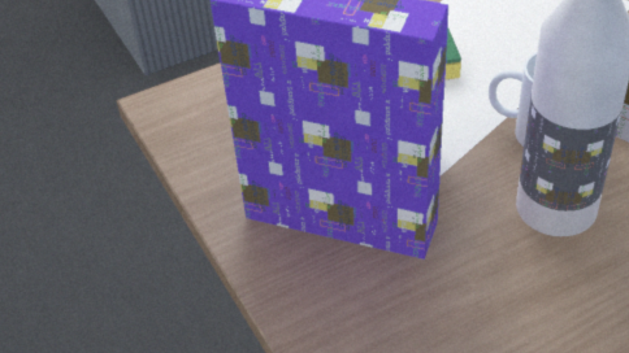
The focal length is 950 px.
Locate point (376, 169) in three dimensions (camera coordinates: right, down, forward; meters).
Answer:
(0.059, -0.007, 0.903)

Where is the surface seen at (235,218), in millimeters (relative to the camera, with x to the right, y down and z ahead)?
(-84, 45, 1029)

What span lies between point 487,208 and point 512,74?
0.153 m

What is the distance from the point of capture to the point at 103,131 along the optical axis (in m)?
2.264

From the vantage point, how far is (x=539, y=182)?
94.4 centimetres

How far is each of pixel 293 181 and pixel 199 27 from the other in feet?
4.902

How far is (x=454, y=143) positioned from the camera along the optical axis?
1.090m

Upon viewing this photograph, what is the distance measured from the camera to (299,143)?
3.000 ft

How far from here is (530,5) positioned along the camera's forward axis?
126.6cm

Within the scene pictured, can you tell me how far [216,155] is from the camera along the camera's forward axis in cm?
109.9

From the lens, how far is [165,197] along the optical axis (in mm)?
2105

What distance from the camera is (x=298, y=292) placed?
0.955 metres

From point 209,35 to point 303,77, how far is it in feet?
5.256

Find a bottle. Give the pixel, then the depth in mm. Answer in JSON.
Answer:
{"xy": [576, 101], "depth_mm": 851}
